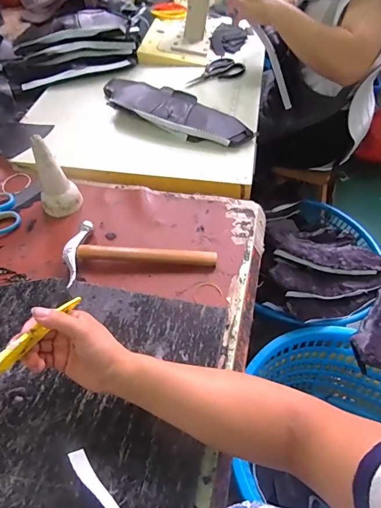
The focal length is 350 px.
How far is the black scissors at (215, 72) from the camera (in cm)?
89.7
